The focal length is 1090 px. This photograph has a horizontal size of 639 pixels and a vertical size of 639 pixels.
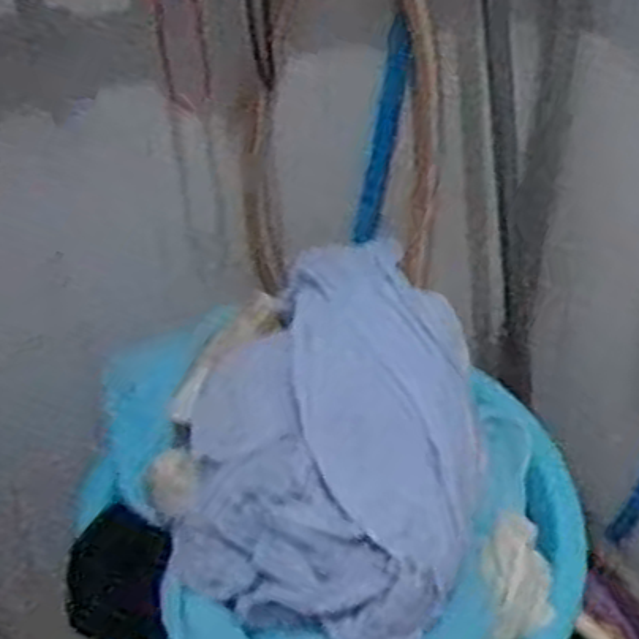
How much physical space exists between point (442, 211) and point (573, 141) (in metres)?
0.133

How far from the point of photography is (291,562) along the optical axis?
2.072 ft

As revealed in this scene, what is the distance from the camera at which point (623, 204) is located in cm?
101.4

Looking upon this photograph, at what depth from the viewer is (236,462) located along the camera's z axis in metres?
0.653

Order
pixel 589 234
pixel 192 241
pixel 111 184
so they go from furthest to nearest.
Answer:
pixel 589 234
pixel 192 241
pixel 111 184

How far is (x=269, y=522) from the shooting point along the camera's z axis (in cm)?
63.4

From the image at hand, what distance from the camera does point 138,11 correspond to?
74.1cm

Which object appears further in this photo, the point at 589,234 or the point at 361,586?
the point at 589,234

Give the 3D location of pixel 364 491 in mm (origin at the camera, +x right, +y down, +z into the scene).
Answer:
(25, 96, 624)

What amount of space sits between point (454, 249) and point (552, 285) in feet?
0.384

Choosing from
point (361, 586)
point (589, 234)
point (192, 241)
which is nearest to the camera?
point (361, 586)

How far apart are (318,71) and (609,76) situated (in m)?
0.255

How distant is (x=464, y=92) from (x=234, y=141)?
0.200 metres

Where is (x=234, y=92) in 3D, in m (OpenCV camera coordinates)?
(-0.060, -0.161, 0.770)

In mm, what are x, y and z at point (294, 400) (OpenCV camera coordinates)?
(-14, 47, 648)

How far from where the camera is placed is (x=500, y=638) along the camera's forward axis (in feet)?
2.297

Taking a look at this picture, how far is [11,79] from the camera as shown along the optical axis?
0.697m

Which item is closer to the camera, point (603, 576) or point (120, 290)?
point (120, 290)

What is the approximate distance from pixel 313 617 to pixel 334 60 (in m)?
0.459

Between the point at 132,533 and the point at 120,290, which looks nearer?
the point at 132,533

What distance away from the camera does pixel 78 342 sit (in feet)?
3.021

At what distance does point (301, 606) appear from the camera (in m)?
0.630

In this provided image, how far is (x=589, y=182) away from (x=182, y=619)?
554mm
